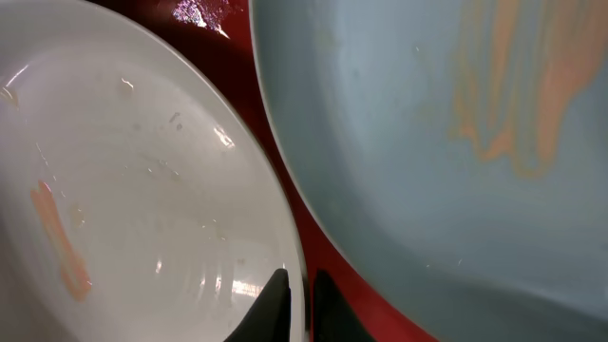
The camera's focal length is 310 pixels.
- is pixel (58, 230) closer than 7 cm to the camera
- No.
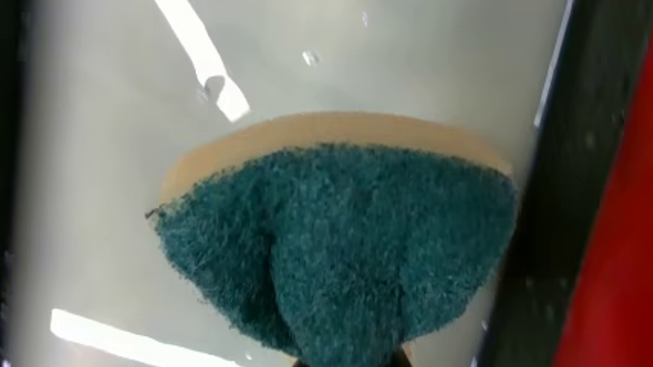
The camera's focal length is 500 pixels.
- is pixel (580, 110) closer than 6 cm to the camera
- No.
